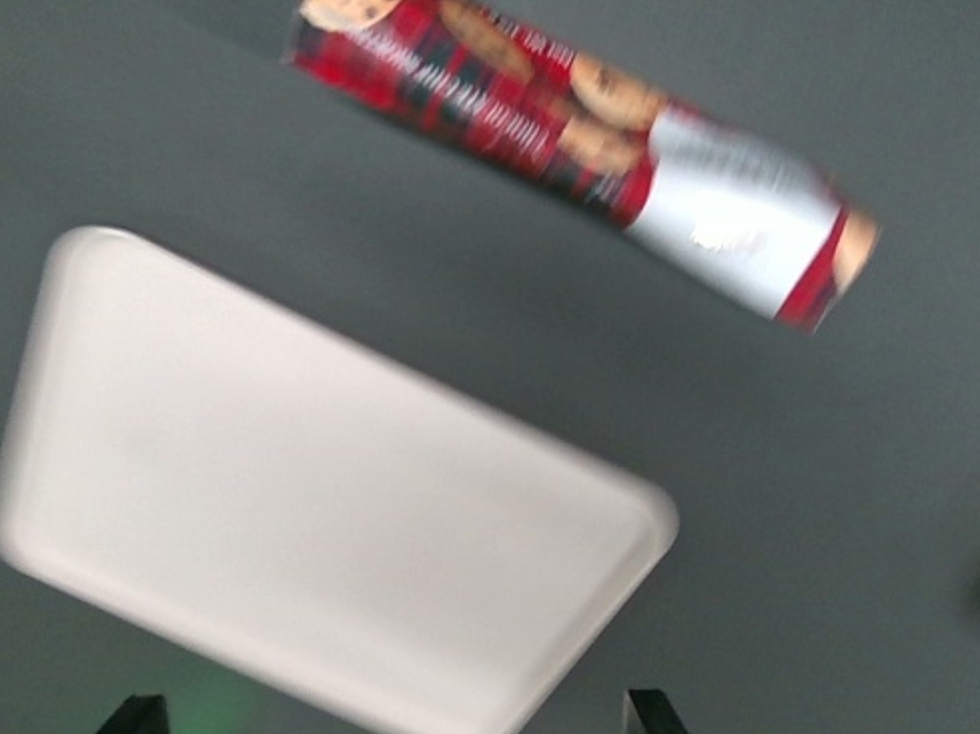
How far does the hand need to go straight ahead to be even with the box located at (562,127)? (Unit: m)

0.191 m

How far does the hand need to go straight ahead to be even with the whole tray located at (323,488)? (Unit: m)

0.323 m

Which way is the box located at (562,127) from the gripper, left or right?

right

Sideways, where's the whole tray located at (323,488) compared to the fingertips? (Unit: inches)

left: 2.5 in

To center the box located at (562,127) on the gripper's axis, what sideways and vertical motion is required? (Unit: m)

right: 0.061 m / up: 0.157 m

